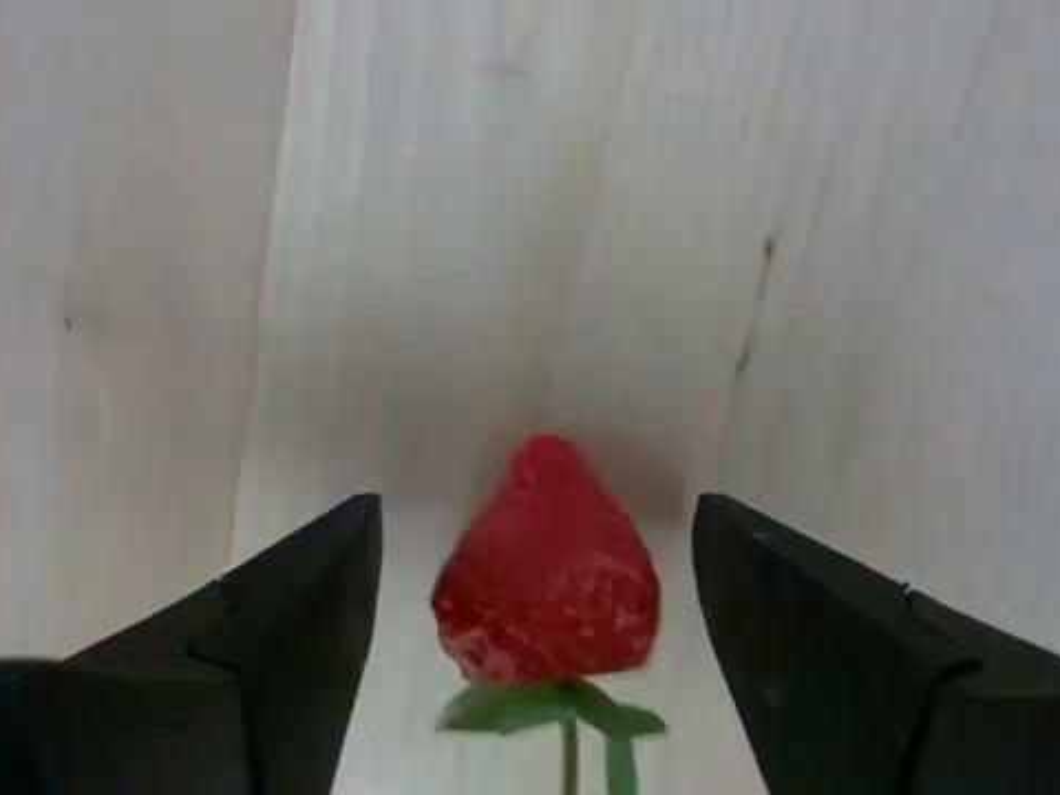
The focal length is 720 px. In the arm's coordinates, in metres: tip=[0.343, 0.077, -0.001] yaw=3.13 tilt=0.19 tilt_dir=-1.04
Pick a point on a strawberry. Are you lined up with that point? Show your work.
Strawberry: at (550, 568)
Going straight down, the gripper lands at: (543, 529)
Gap right in the picture ≈ 0.001 m
Gap up in the picture ≈ 0.001 m
Picture right, in the arm's axes = (cos(yaw), sin(yaw)) = (cos(3.13), sin(3.13)) = (-1.000, 0.012)
Picture up, in the arm's axes = (-sin(yaw), cos(yaw)) = (-0.012, -1.000)
Move = gap right × picture right + gap up × picture up = 0.001 × (-1.000, 0.012) + 0.001 × (-0.012, -1.000) = (-0.001, -0.001) m
Goal = tip + move = (0.343, 0.077) + (-0.001, -0.001) = (0.342, 0.076) m
Length of the move = √((-0.001)² + (-0.001)²) = 0.001 m
Lined up (within 0.02 m)? 0.001 < 0.02, so yes
